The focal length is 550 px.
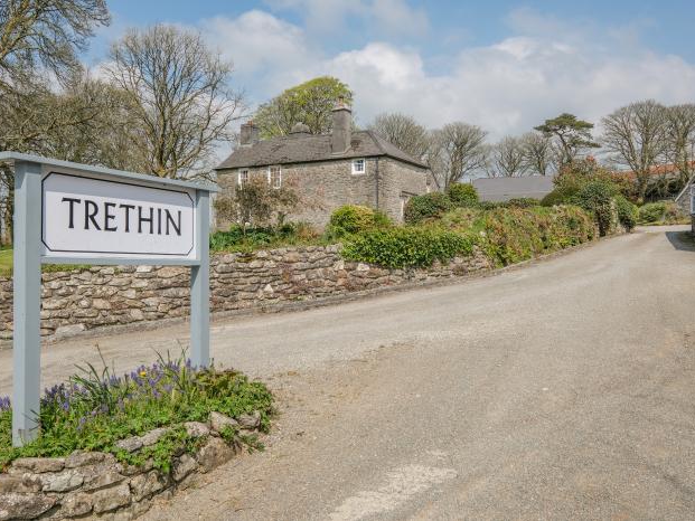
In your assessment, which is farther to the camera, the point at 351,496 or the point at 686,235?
the point at 686,235

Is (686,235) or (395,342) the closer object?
(395,342)

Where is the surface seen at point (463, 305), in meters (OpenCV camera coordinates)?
(2.51, 0.98, 11.72)

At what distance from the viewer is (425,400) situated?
575 centimetres

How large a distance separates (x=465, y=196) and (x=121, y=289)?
29247 millimetres

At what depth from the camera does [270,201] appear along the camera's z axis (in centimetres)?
1750

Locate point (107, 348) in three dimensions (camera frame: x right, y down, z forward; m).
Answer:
(-4.34, 1.59, 9.97)

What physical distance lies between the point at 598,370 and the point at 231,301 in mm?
8670

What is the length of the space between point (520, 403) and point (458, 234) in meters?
11.6

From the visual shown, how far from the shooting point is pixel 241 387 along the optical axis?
5.15 metres

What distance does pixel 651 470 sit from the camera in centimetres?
401

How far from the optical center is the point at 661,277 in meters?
13.8

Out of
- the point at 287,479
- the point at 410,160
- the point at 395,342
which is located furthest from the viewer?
the point at 410,160

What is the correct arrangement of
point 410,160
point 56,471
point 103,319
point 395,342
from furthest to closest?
point 410,160, point 103,319, point 395,342, point 56,471

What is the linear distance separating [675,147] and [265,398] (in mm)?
52625

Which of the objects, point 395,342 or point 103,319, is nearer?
point 395,342

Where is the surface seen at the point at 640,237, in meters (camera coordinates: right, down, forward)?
(14.63, -1.15, 26.94)

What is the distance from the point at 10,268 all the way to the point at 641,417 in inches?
497

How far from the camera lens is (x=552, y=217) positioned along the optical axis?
22136 millimetres

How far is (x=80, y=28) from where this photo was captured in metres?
20.5

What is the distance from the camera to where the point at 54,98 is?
831 inches

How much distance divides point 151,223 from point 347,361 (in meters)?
3.79

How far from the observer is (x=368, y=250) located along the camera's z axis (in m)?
14.6
